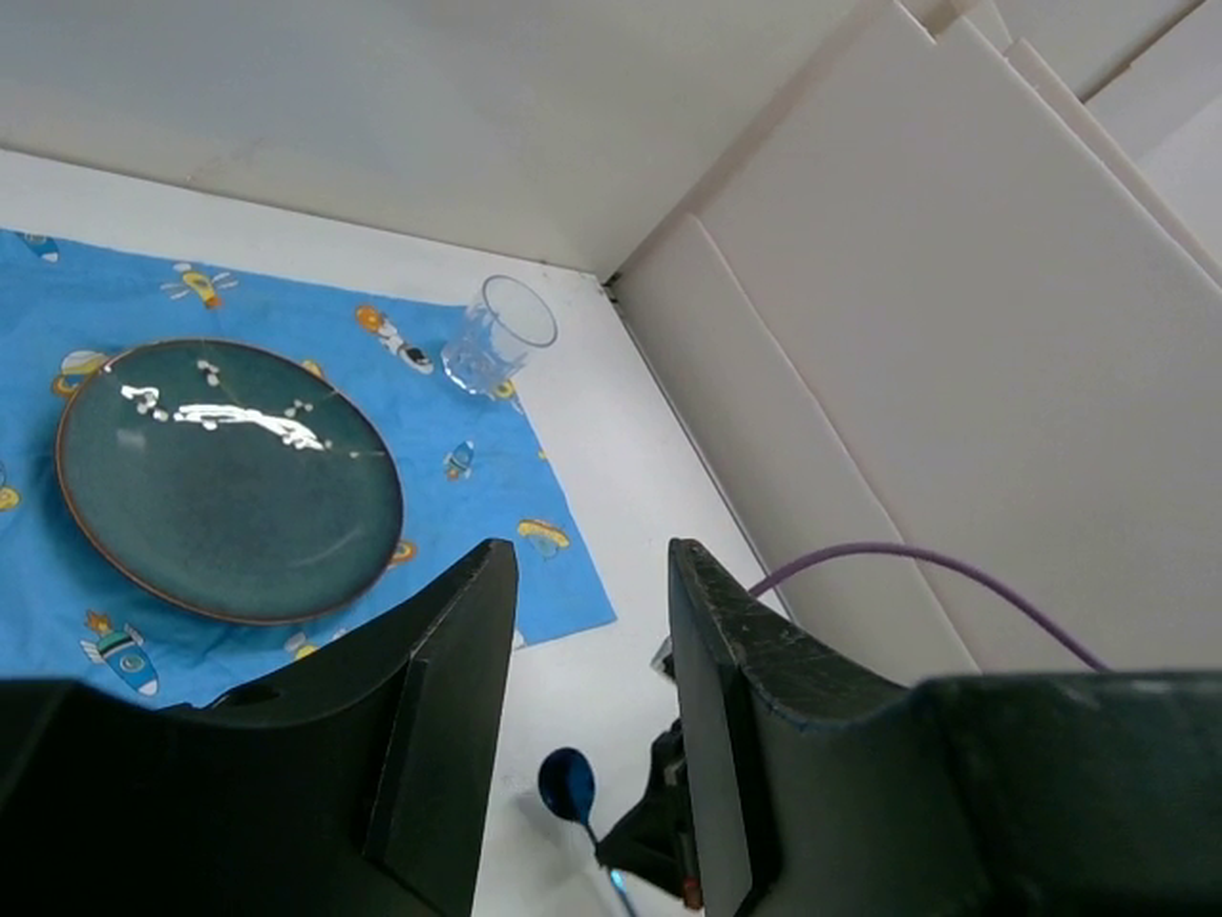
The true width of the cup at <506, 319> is 7.1 centimetres.
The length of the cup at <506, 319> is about 12.1 centimetres.
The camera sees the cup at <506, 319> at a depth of 72.5 centimetres.
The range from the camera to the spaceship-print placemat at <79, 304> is 49.3 centimetres.
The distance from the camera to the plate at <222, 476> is 49.2 centimetres.
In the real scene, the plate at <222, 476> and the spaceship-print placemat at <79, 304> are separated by 15.1 centimetres, point to point.
